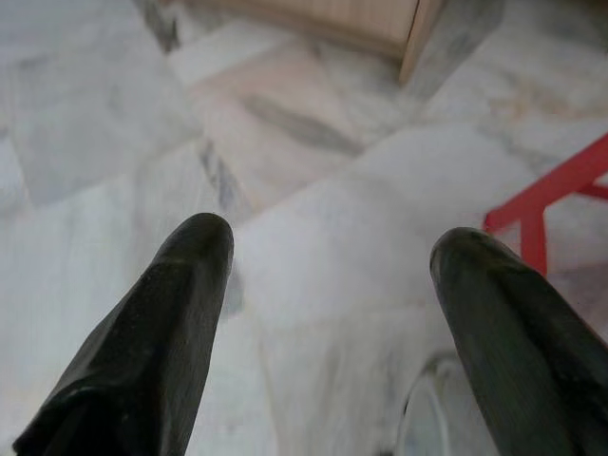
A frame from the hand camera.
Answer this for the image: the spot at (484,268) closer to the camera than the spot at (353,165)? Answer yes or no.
Yes
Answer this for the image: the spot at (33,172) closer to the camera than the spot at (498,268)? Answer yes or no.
No
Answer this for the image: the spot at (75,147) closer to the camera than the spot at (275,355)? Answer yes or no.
No
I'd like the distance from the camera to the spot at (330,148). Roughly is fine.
It's 0.71 m away.
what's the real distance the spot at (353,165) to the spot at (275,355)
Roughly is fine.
About 0.35 m.
